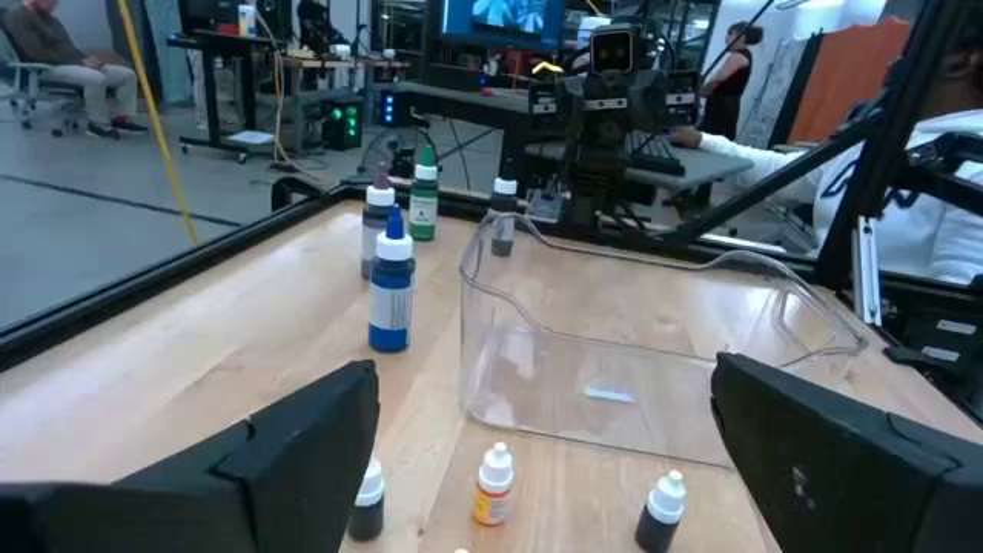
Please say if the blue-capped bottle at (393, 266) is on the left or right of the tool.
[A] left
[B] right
[A] left
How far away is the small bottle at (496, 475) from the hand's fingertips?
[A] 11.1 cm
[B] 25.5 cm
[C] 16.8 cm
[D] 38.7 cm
[C] 16.8 cm
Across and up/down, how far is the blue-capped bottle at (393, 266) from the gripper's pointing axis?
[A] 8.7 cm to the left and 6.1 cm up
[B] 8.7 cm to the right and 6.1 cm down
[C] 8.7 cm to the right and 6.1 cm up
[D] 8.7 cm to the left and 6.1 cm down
[D] 8.7 cm to the left and 6.1 cm down
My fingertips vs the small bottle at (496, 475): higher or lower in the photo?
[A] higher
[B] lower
[A] higher
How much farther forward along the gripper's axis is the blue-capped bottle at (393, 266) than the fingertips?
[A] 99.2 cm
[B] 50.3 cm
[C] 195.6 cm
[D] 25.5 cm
[D] 25.5 cm
